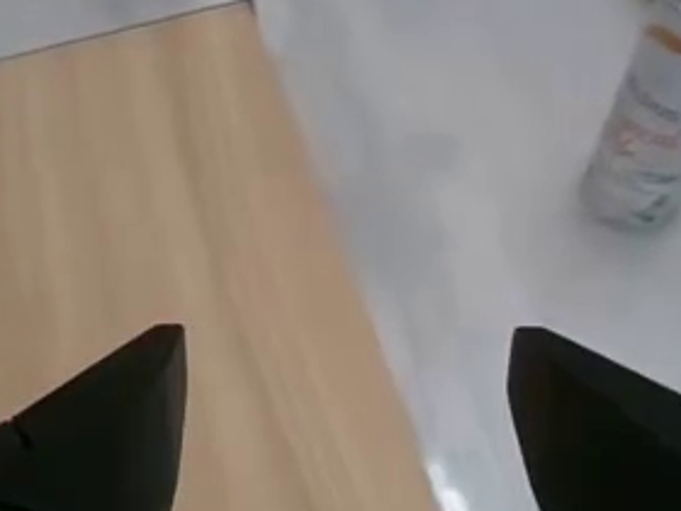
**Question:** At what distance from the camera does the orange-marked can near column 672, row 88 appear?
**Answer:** Roughly 38.4 centimetres

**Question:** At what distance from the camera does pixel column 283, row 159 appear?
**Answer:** Roughly 44.5 centimetres

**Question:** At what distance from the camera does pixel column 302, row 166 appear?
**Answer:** Roughly 44.1 centimetres

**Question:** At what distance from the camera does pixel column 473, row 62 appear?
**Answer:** Roughly 55.4 centimetres

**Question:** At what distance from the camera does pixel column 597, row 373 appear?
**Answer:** Roughly 9.1 centimetres

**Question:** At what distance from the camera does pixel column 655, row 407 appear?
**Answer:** Roughly 8.2 centimetres

